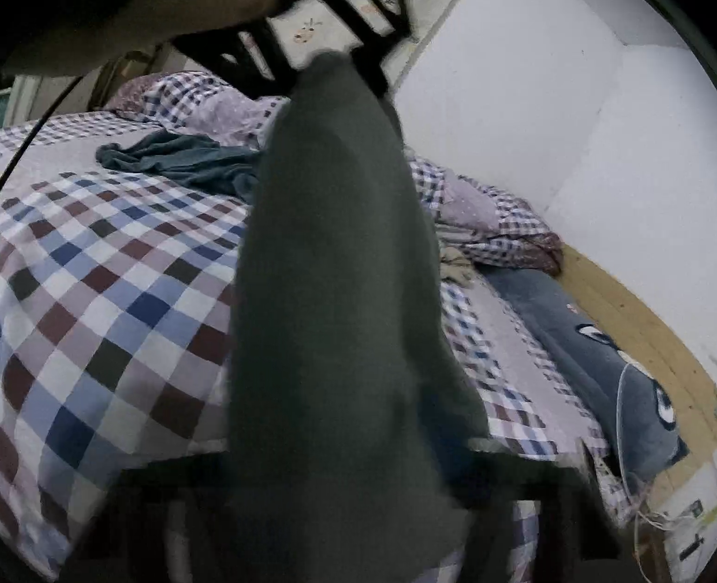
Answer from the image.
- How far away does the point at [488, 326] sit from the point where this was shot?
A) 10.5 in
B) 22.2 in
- B) 22.2 in
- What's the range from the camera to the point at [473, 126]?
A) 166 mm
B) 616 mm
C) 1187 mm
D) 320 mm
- C) 1187 mm
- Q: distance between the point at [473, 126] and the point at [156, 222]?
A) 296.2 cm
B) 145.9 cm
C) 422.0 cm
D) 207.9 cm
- B) 145.9 cm
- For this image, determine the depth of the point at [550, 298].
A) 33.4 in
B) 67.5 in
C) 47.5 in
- A) 33.4 in
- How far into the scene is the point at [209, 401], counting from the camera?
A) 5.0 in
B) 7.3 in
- A) 5.0 in
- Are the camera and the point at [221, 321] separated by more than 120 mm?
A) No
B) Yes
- B) Yes
